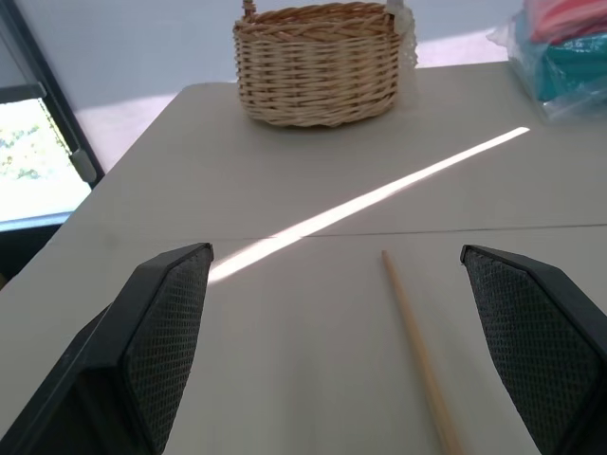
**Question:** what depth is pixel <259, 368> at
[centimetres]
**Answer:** 19.8 centimetres.

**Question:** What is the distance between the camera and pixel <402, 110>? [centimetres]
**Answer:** 45.2 centimetres.

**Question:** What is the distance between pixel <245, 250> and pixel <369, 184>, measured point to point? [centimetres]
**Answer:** 12.8 centimetres.

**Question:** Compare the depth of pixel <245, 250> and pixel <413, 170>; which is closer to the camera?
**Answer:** Pixel <245, 250>.

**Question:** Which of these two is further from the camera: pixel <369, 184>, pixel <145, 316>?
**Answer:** Pixel <369, 184>.

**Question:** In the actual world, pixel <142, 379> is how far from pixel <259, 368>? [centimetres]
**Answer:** 14.4 centimetres.

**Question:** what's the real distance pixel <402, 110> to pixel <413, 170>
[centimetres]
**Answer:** 14.0 centimetres.

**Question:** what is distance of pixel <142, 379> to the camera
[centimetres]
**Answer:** 6.2 centimetres.

